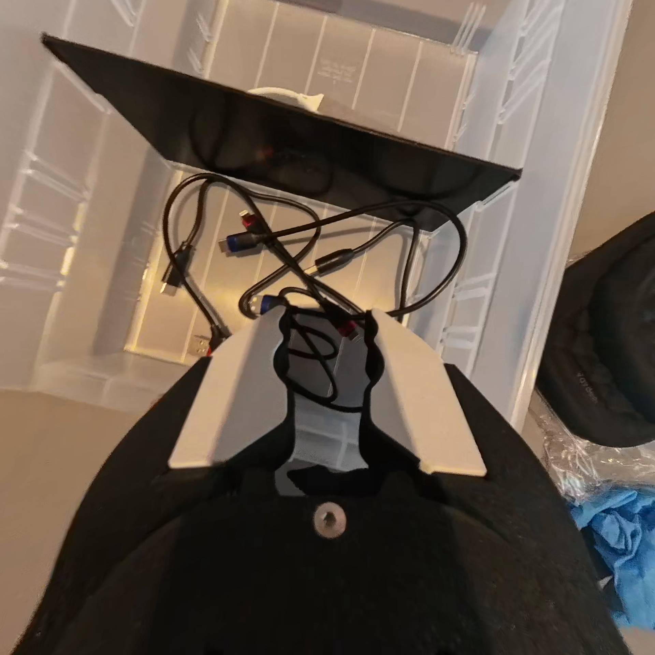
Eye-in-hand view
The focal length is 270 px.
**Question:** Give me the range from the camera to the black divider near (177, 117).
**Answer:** Estimated at 13.3 cm.

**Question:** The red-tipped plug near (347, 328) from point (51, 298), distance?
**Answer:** Around 15.2 cm.

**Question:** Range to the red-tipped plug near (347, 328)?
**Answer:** The depth is 17.0 cm.

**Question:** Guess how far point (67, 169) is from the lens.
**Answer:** That's 12.7 cm.

